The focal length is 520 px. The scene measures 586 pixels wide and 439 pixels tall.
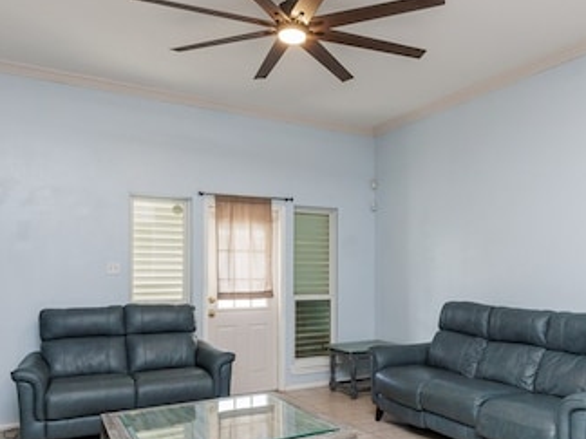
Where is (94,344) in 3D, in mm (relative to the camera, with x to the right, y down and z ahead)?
(-1548, 1006, 4200)

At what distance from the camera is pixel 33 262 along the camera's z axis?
4449 millimetres

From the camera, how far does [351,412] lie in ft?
14.6

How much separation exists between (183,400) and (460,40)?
327cm

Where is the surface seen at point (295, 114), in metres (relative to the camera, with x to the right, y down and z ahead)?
(0.06, -1.06, 5.55)

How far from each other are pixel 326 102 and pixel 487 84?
1506mm

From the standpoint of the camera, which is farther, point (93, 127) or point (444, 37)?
point (93, 127)

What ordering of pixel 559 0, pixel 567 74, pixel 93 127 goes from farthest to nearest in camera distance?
pixel 93 127 > pixel 567 74 > pixel 559 0

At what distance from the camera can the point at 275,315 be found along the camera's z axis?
17.7 feet

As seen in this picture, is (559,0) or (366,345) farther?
(366,345)

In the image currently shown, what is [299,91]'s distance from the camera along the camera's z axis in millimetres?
4870

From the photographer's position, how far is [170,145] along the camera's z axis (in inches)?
199

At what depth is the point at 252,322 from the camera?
208 inches

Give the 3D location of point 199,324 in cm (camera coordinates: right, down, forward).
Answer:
(-87, 102, 499)

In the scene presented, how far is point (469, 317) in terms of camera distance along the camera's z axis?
160 inches

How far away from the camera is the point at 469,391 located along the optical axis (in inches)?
128

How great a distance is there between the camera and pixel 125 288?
475cm

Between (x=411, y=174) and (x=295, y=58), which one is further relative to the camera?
(x=411, y=174)

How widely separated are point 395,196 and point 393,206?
0.40ft

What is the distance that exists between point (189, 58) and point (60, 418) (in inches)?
109

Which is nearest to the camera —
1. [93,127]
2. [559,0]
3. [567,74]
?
[559,0]

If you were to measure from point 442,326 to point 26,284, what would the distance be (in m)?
3.46

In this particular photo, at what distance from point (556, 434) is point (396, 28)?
2748 mm
